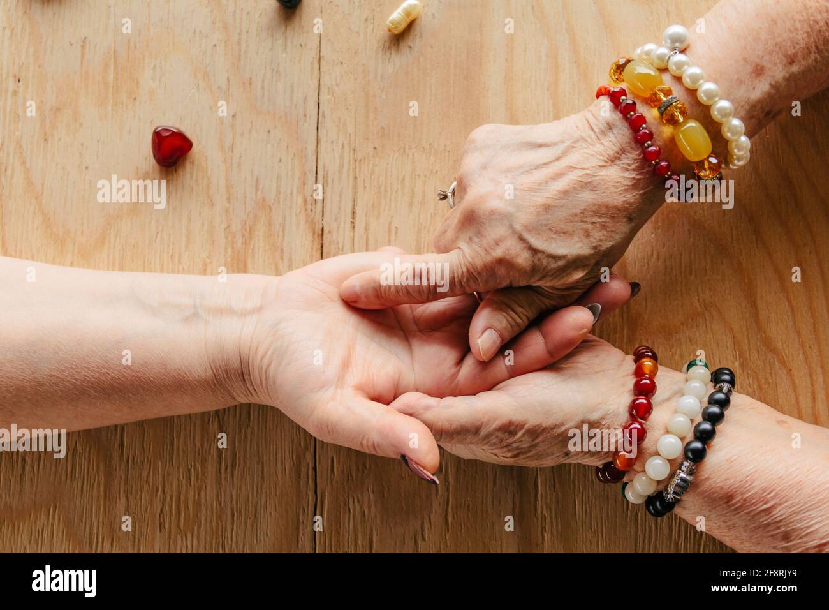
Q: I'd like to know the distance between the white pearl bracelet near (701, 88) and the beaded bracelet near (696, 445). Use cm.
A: 15.4
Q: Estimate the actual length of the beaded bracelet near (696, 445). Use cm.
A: 7.0
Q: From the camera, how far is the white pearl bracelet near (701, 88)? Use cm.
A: 43.3
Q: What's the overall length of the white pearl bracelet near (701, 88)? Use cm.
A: 6.6
